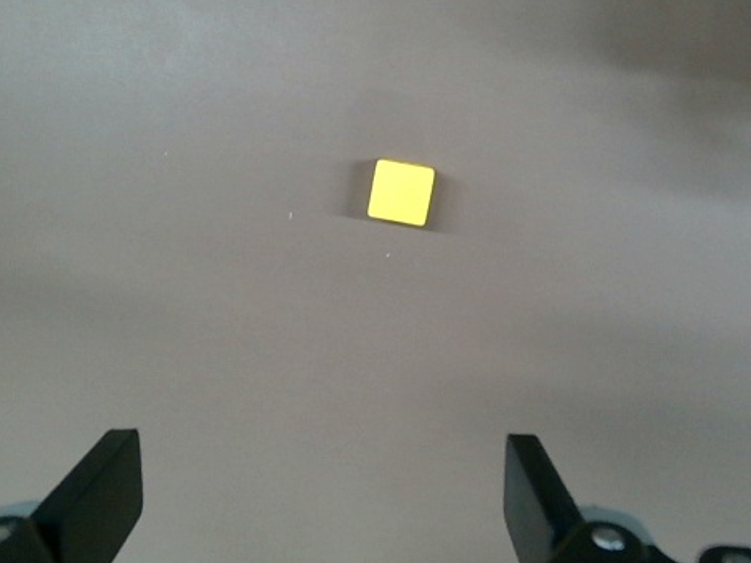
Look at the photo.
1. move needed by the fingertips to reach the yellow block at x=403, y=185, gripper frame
The fingertips need to go 43 mm right, 49 mm up and 379 mm forward.
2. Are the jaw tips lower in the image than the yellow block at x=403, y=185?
Yes.
